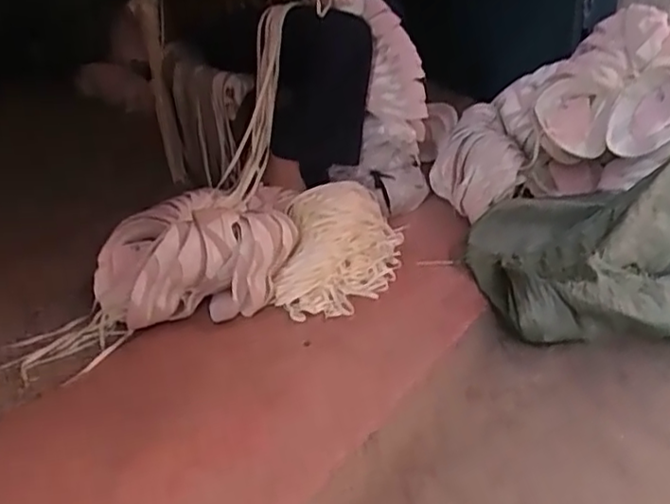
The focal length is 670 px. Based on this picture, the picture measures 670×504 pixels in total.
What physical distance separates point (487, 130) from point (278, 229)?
0.753 metres

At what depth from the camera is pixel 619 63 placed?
5.392 ft

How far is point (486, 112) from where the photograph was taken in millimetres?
1944

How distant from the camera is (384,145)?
1.625 meters

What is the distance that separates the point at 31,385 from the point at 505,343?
863 mm

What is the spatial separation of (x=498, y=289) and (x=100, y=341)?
779 millimetres

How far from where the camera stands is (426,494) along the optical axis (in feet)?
3.096

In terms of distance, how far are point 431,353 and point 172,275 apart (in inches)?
20.05

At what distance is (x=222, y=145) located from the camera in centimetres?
191.5

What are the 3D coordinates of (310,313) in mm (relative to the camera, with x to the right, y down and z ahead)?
(-47, 119, 1305)

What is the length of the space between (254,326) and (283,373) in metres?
0.132

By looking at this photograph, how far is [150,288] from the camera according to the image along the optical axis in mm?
1285

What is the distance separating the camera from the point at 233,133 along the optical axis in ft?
6.116

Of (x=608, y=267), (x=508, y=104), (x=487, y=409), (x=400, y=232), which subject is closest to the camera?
(x=487, y=409)

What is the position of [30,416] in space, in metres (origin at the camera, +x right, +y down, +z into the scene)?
(-0.520, 0.280, 1.148)

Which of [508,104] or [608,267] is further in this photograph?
[508,104]

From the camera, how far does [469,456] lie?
3.295ft

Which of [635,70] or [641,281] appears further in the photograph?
[635,70]

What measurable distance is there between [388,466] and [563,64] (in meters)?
1.296

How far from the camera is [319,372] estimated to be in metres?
1.205

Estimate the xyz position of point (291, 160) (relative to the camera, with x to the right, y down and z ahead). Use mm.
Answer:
(-105, -223, 1641)

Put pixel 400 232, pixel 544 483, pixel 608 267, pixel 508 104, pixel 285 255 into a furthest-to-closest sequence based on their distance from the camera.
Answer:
pixel 508 104
pixel 400 232
pixel 285 255
pixel 608 267
pixel 544 483

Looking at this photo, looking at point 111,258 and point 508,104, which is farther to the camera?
point 508,104
